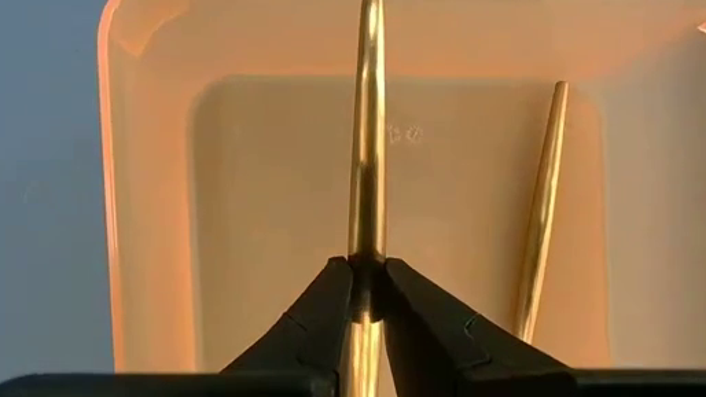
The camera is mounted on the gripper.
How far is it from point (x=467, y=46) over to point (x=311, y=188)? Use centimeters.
7.4 centimeters
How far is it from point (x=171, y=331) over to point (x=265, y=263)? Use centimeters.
4.1 centimeters
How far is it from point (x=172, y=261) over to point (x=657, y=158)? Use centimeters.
19.6 centimeters
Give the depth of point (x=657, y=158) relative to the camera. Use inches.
7.4 inches
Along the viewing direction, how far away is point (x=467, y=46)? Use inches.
6.0 inches
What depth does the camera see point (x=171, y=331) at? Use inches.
6.0 inches
